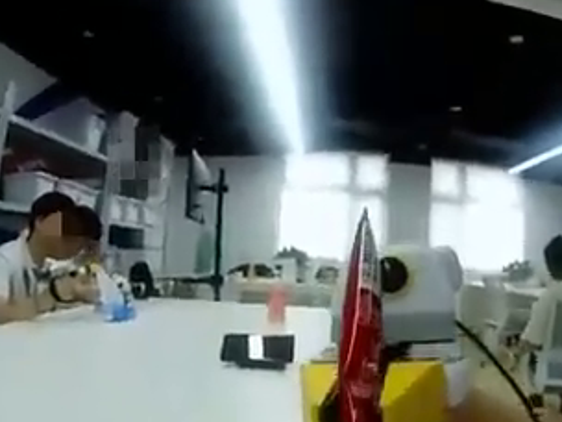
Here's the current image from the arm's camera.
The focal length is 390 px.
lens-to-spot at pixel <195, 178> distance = 2.11 m
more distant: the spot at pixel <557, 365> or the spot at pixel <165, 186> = the spot at pixel <165, 186>
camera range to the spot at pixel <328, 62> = 3.25 m
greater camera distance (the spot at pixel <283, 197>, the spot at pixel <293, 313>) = the spot at pixel <283, 197>
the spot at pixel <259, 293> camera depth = 3.34 m
